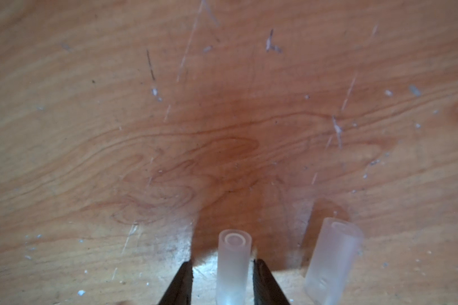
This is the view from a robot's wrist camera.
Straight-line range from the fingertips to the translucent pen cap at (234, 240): 1.7 centimetres.
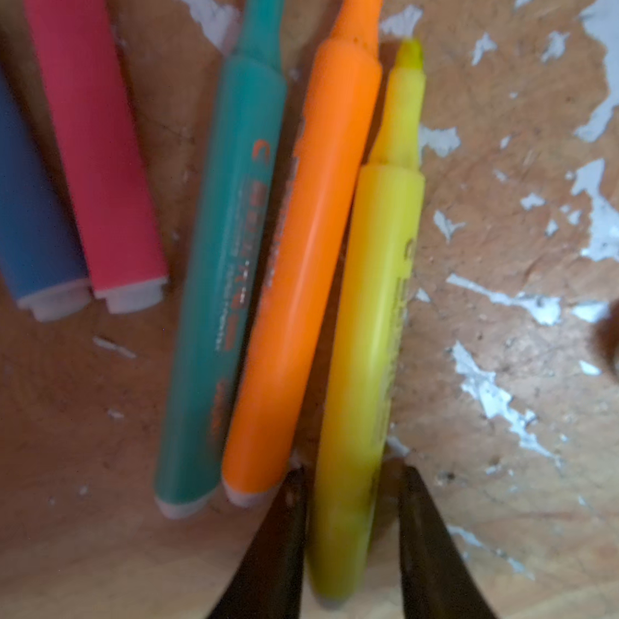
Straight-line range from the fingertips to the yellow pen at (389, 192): 7.1 centimetres.
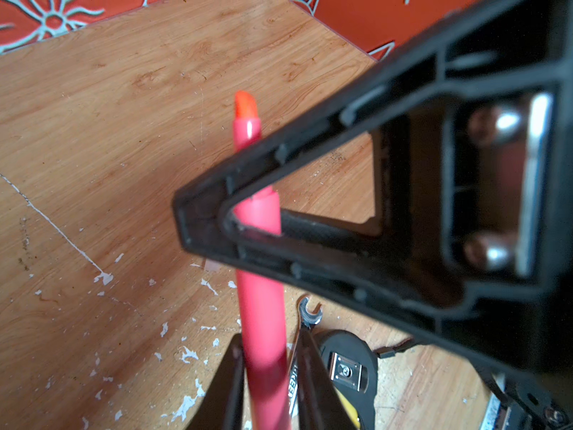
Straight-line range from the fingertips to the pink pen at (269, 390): 1.3 centimetres.
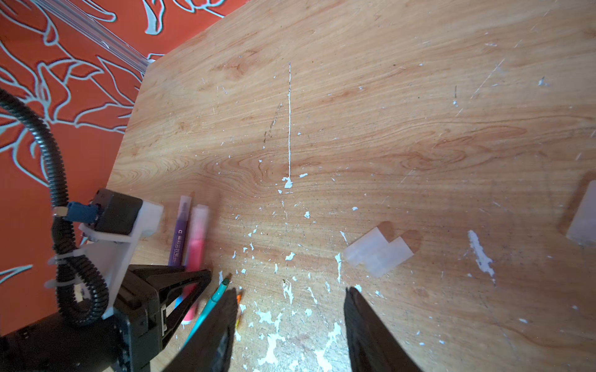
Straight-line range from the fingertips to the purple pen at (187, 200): 28.8 centimetres.
